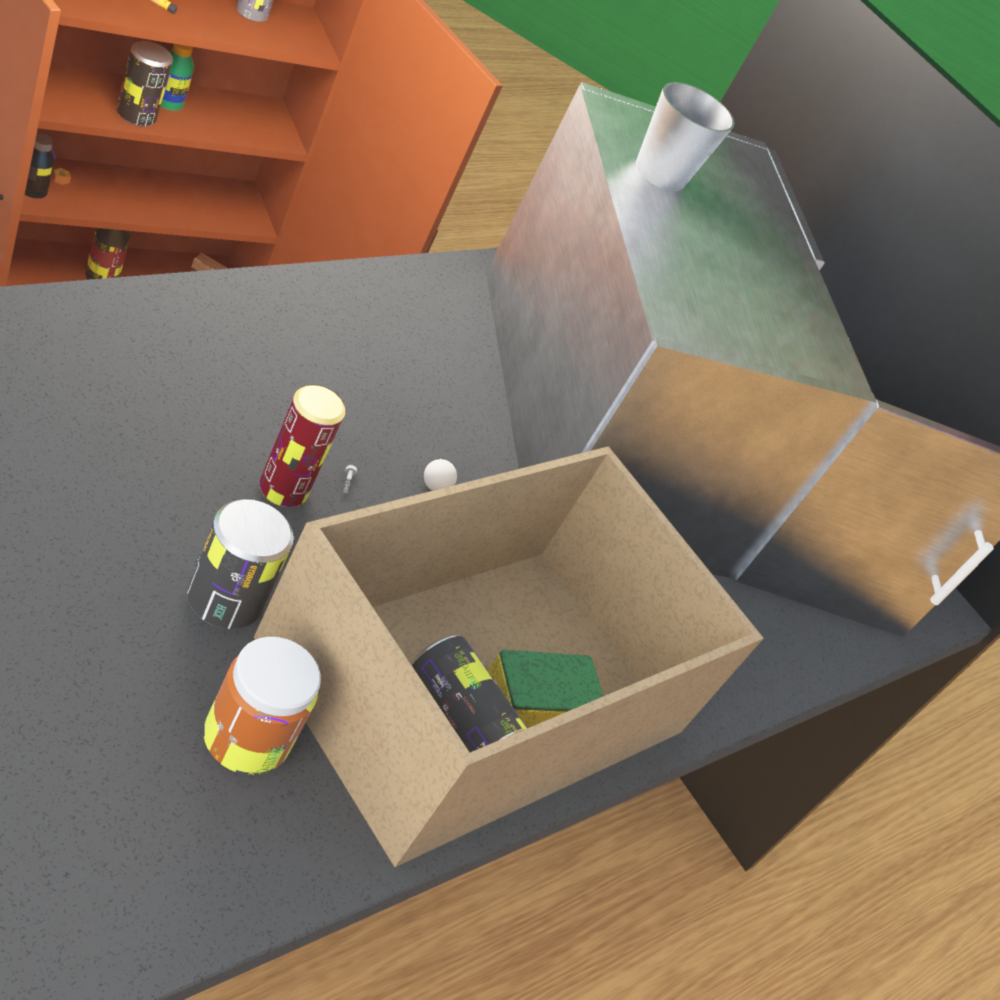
The sponge at (545, 683) and the jar at (262, 705) differ in depth, and the closer of them is the jar.
Between pixel (143, 902) and pixel (875, 622), the greater distance from the camera belongs to pixel (875, 622).
The distance between the lens and the can at (301, 446) is 1.35 m.
Measured point to point, pixel (143, 902) and the jar at (262, 705) are 0.18 m apart.
From the lens, pixel (201, 610) is about 1.27 m away.
In this image, the depth of pixel (190, 719) is roughly 1.21 m.
Pixel (725, 361) appears at a camera distance of 1.37 m.
